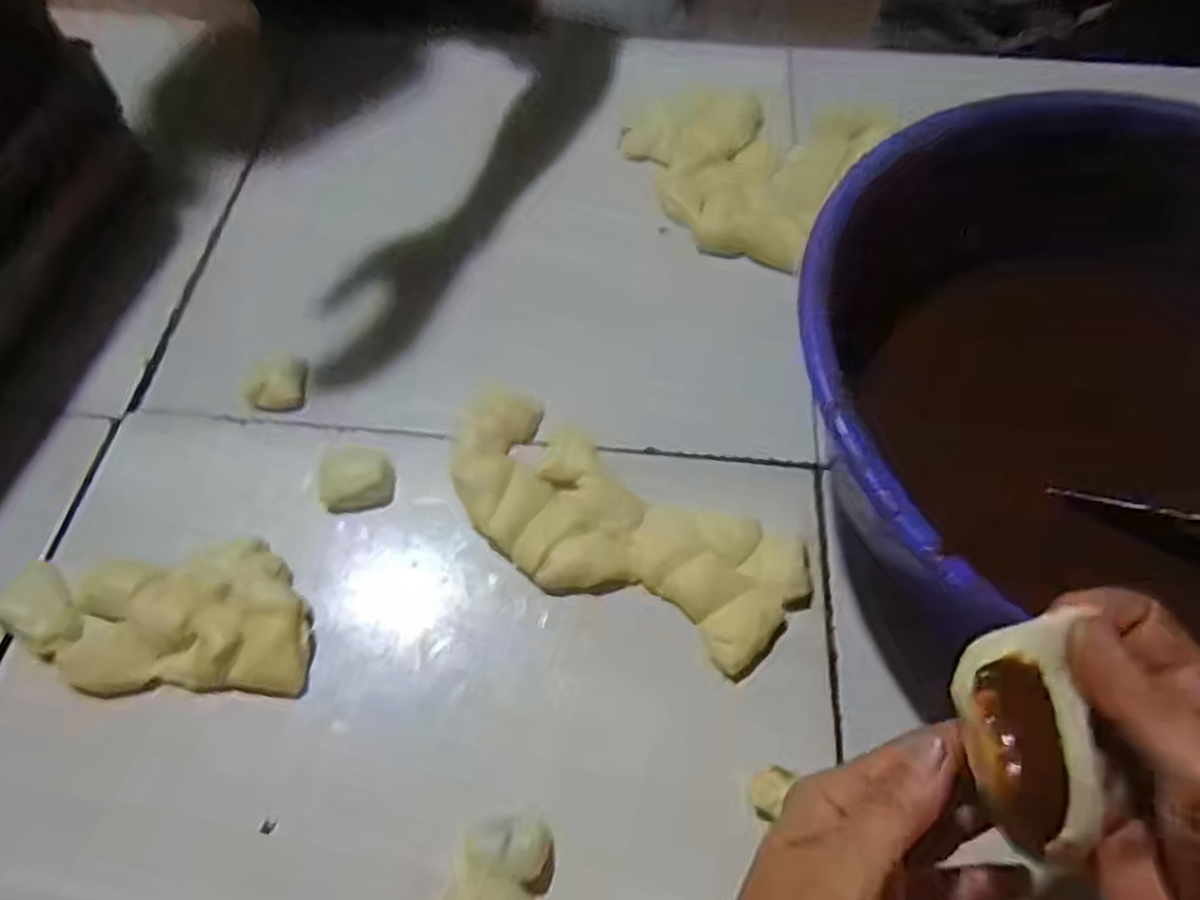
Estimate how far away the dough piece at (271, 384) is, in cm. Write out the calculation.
Edges: (242, 388), (306, 388)
Real size ≈ 4.7 cm
Size in the image = 306 - 242 = 64 px
Focal length ≈ 730 px
Depth = focal length × real size / size in the image = 730 × 4.7 / 64 = 53.6 cm
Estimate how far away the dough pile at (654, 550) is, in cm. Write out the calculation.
Edges: (451, 445), (785, 621)
Real size ≈ 24.8 cm
Size in the image = √((785 - 451)² + (621 - 445)²) = 378 px
Depth = focal length × real size / size in the image = 730 × 24.8 / 378 = 47.9 cm
